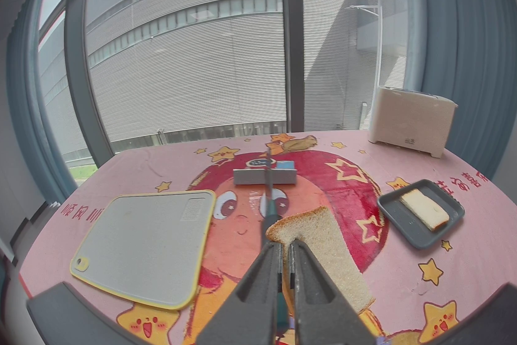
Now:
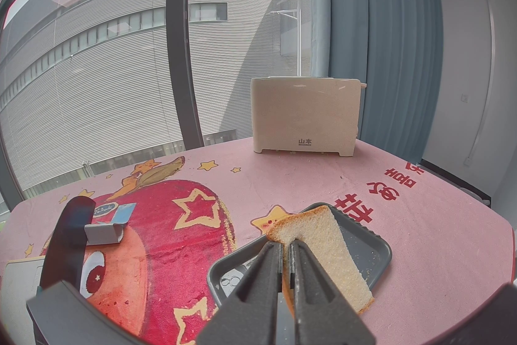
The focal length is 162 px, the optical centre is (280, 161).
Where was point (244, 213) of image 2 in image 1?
[380, 177]
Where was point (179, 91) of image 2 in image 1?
[293, 82]
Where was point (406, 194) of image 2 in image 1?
[474, 190]
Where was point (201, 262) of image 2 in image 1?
[364, 198]
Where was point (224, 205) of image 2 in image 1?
[365, 171]
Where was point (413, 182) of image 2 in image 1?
[479, 184]
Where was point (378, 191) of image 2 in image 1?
[457, 184]
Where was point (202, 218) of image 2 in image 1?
[354, 176]
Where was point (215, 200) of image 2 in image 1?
[357, 167]
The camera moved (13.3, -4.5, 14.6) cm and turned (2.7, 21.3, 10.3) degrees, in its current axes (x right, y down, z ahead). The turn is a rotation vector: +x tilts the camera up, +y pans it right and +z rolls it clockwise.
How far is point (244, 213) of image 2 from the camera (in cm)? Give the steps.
Same point in image 1: (380, 177)
Lens distortion: too large to triangulate
Depth by eye ≈ 20.4 cm
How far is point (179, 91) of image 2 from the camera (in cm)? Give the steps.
Same point in image 1: (293, 82)
Lens distortion: too large to triangulate
Depth by eye ≈ 55.4 cm
